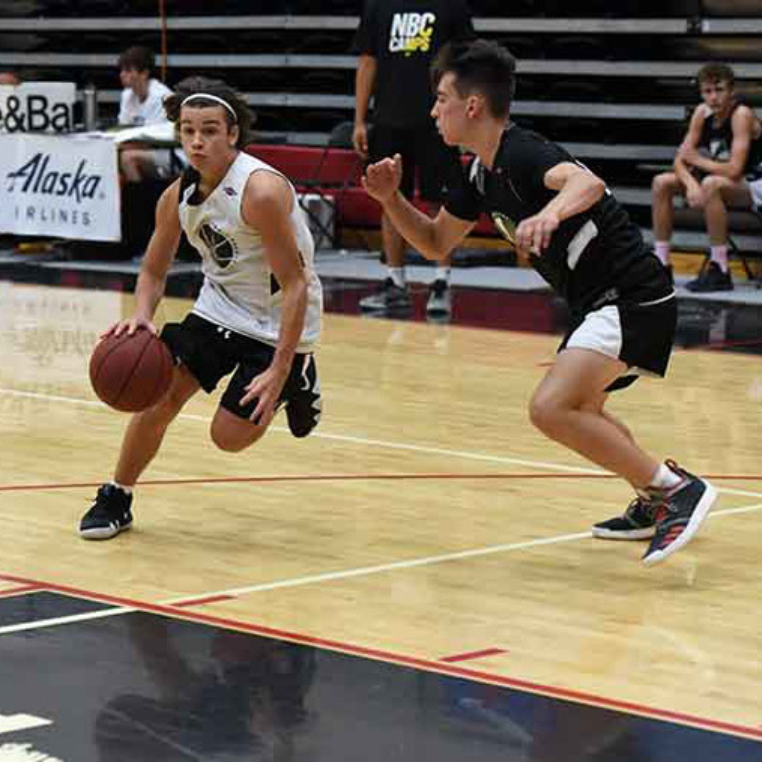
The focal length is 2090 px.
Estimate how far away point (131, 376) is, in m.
6.113
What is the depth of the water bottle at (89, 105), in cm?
1523.0
